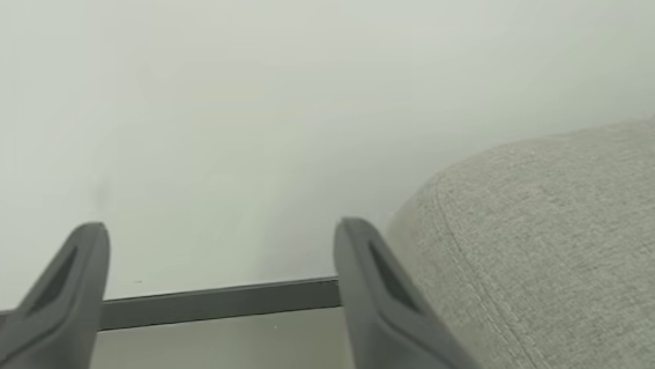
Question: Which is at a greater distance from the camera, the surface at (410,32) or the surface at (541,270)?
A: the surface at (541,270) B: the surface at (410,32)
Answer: B

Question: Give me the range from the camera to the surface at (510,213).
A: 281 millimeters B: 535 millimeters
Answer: A

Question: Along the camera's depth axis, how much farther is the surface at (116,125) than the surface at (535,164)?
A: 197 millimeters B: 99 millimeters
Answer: A

